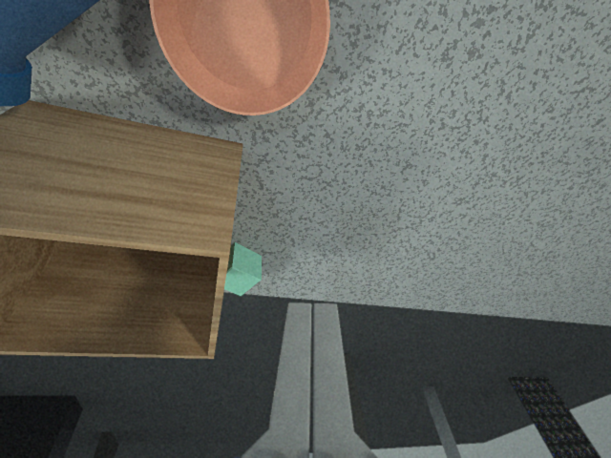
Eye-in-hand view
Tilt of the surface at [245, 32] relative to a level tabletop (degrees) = 0
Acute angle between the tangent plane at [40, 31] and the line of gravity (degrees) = 18
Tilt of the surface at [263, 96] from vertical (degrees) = 16
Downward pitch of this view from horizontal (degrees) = 47
